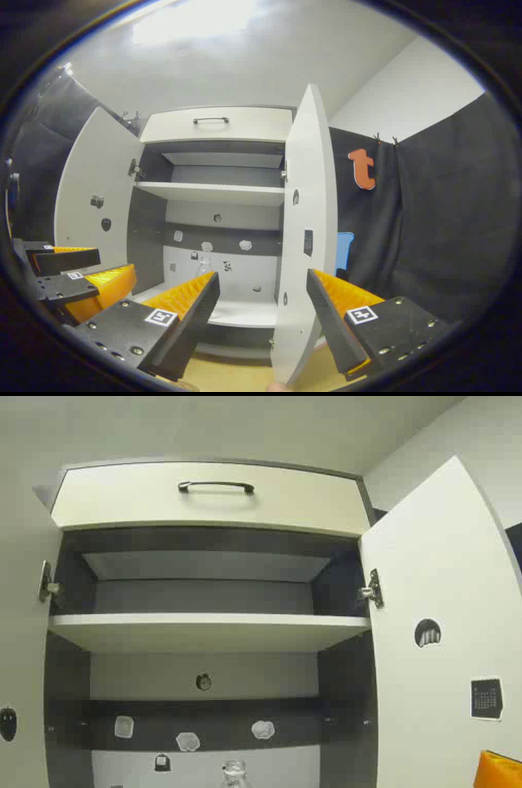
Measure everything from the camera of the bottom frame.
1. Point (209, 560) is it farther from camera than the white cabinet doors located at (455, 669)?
yes
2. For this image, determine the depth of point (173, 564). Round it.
62 centimeters
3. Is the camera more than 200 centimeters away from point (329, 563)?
no
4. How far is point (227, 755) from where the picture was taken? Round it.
56 centimeters
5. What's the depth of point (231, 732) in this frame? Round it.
58 centimeters
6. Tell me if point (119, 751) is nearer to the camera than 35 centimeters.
no
